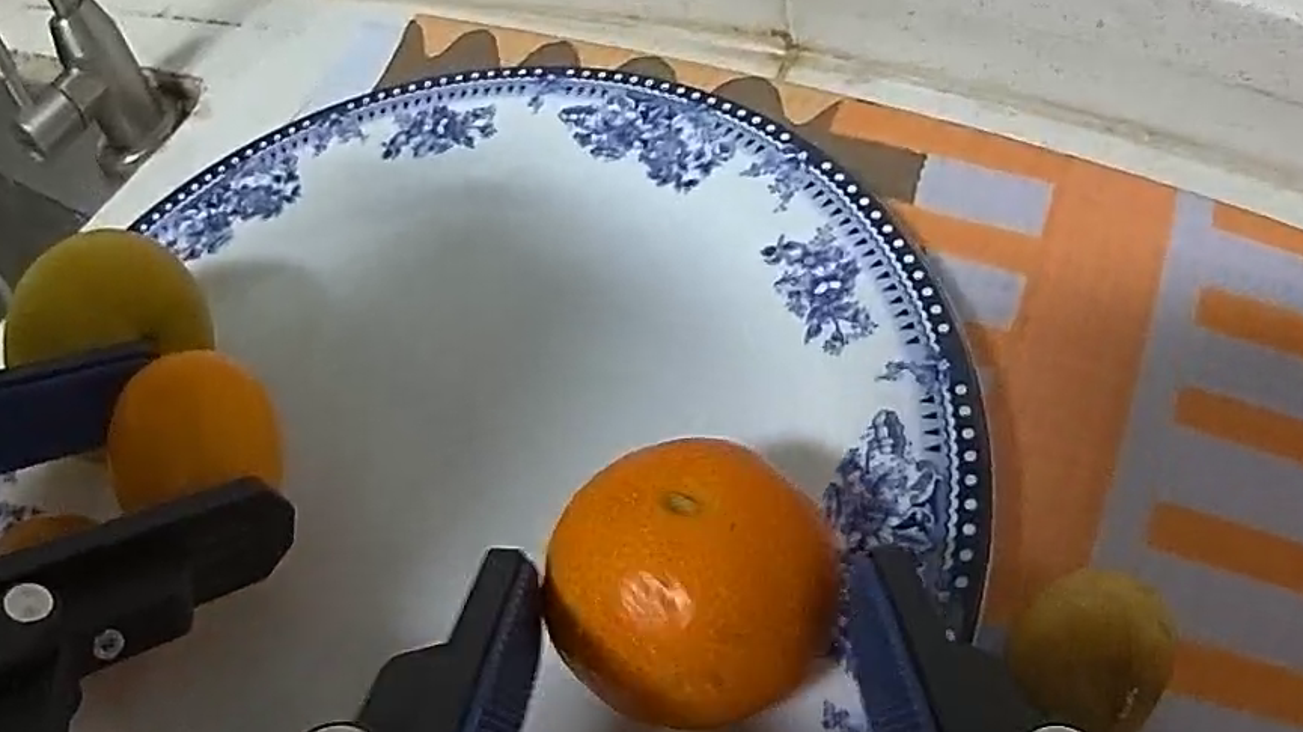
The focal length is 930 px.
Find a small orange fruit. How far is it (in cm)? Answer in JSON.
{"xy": [693, 574], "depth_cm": 10.8}
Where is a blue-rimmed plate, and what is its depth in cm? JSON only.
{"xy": [500, 282], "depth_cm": 19.4}
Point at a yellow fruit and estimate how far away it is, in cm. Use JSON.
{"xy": [98, 288], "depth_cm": 15.5}
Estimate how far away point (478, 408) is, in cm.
17.5
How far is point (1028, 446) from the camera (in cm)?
15.7
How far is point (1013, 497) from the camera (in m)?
0.152
